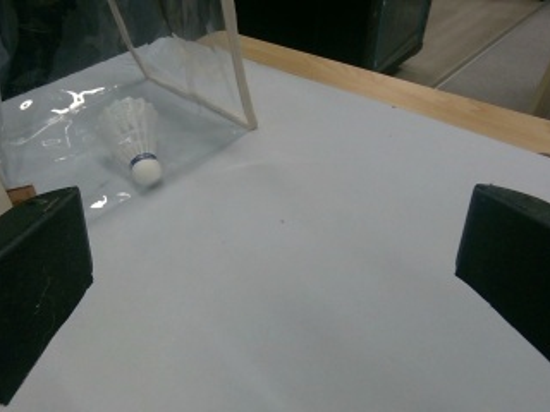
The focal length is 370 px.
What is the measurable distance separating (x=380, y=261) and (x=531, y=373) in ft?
0.326

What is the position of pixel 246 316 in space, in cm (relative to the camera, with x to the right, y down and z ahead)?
(-1.8, 7.1, 23.8)

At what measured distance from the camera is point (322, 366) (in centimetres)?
21.5

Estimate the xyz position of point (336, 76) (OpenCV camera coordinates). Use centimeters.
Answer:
(8.2, -17.7, 51.7)

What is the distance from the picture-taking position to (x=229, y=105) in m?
0.405

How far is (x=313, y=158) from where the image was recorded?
0.351 m

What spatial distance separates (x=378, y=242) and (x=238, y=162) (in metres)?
0.149

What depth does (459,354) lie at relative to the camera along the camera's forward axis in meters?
0.219

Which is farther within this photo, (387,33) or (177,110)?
(387,33)

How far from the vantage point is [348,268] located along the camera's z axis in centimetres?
26.3

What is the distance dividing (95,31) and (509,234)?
1.886 ft

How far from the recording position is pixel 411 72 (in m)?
2.018

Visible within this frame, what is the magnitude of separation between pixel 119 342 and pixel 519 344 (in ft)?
0.775

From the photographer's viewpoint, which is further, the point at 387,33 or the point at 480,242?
the point at 387,33

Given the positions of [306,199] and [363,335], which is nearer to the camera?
[363,335]

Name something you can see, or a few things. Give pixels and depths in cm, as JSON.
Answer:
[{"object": "bag", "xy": [97, 95], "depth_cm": 46.3}, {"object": "white shuttlecock", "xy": [134, 134], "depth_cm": 32.7}]

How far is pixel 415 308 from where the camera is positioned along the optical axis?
0.241 metres

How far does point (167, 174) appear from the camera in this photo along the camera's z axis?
343mm
